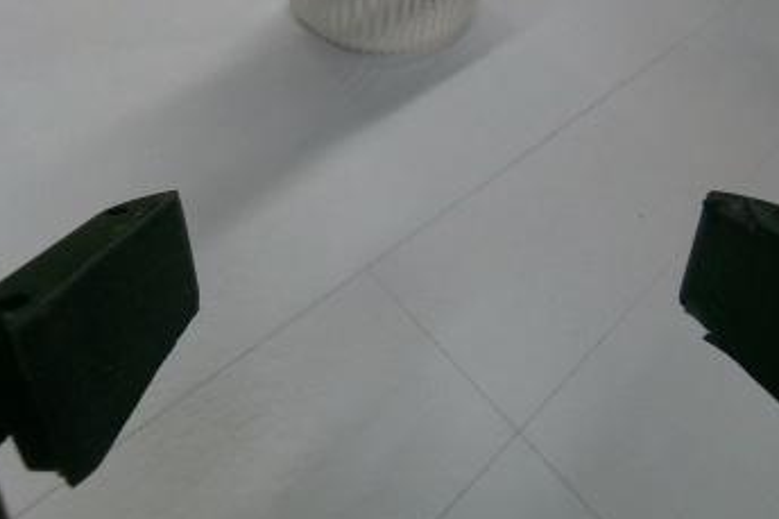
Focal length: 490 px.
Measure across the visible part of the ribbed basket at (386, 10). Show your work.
Physical size ≈ 10.3 cm
Edge pixels: (297, 18), (469, 18)
Size in pixels = 469 - 297 = 172 px
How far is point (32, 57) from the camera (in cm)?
25.1
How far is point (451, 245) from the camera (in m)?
0.230
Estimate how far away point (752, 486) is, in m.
0.193
